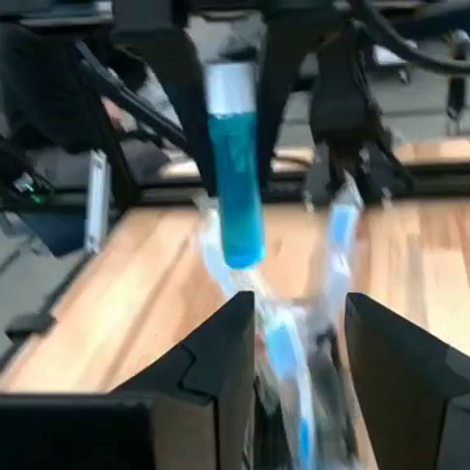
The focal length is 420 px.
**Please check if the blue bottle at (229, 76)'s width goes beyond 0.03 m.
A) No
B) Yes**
A) No

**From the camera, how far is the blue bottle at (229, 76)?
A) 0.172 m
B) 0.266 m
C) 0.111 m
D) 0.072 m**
A) 0.172 m

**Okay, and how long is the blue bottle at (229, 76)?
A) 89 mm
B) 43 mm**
A) 89 mm

